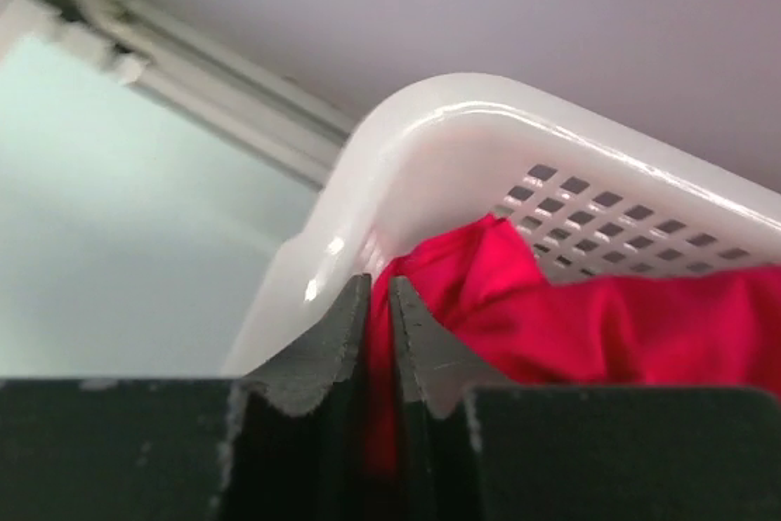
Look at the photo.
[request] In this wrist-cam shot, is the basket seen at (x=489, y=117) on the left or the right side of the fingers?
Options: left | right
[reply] right
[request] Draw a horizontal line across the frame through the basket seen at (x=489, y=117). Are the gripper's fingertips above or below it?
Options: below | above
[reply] below
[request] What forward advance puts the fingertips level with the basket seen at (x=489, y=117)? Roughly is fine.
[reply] 4 centimeters
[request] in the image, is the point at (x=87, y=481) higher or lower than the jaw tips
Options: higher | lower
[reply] lower
